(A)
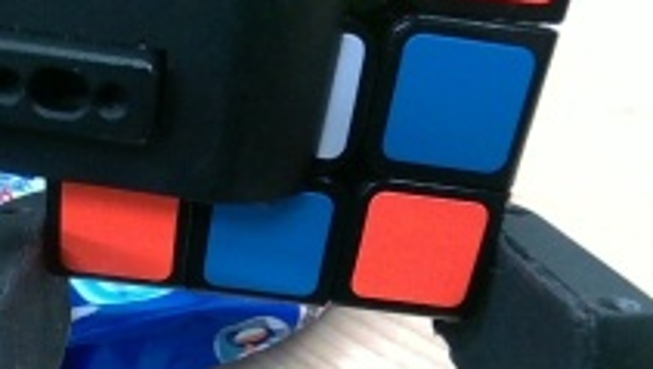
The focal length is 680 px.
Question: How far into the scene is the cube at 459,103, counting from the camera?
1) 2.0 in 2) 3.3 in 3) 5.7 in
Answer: 2

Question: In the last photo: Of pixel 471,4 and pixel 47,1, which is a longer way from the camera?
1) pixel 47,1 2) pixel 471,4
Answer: 2

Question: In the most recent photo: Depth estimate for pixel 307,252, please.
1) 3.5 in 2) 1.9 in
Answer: 1

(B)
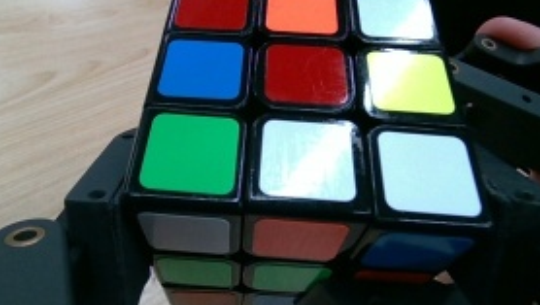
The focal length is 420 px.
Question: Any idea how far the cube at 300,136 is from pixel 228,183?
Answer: 0.6 in

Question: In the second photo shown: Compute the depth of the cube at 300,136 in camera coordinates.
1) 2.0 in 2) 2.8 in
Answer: 2

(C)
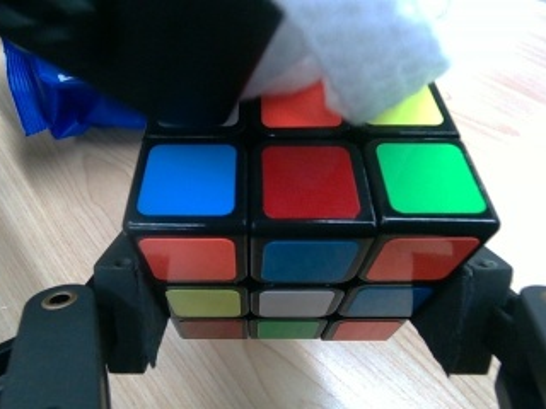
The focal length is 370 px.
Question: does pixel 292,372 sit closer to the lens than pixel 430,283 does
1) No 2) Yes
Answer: 1

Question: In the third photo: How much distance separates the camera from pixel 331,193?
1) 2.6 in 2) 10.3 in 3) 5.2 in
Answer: 1

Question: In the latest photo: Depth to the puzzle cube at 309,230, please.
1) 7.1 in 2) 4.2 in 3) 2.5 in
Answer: 3

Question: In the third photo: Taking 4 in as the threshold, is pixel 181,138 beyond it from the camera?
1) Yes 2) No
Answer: 2

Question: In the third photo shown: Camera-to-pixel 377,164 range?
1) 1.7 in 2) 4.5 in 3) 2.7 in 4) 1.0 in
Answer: 3

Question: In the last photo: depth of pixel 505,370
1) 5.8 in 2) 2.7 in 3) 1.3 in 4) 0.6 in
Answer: 2

